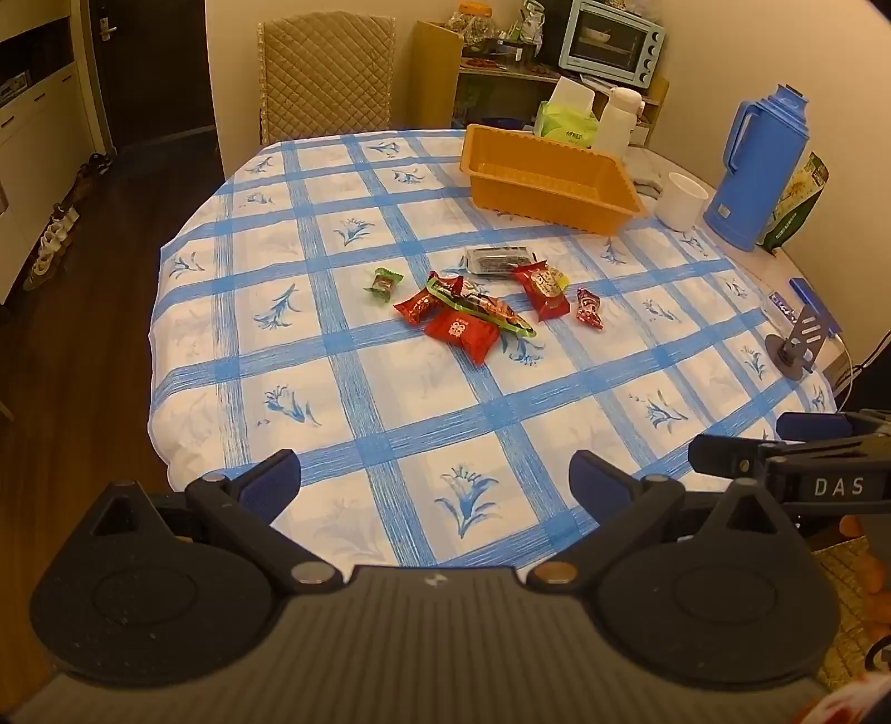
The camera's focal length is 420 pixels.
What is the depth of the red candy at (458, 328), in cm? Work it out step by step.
Physical size: about 6.2 cm
Endpoints: (437, 315), (490, 348)
Size in pixels = sqrt((490 - 437)^2 + (348 - 315)^2) = 62 px
Distance from the camera = focal length * physical size / size in pixels = 420 * 6.2 / 62 = 42.0 cm
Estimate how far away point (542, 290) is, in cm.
43.1
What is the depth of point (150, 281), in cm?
143.3
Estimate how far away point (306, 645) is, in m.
0.043
